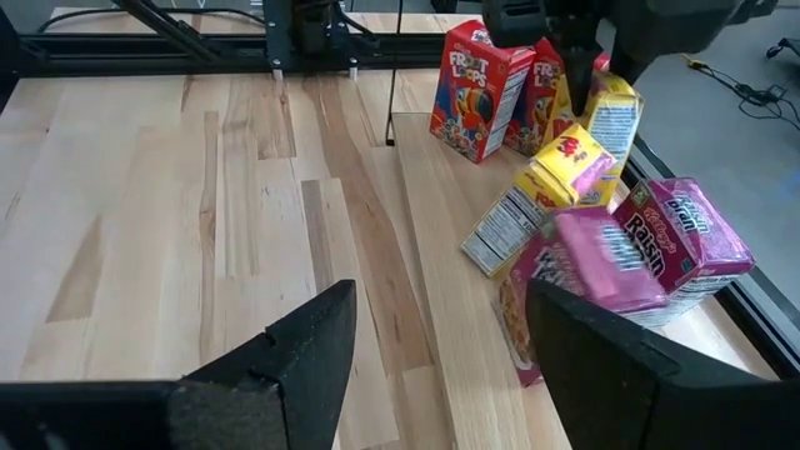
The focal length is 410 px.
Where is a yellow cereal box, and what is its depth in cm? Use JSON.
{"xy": [559, 174], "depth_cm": 26.0}
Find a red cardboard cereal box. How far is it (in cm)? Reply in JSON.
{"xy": [484, 69], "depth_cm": 37.5}
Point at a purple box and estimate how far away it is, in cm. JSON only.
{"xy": [579, 255], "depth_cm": 22.4}
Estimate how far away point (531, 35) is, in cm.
27.3
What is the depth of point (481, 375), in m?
0.30
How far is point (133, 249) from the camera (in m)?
0.37
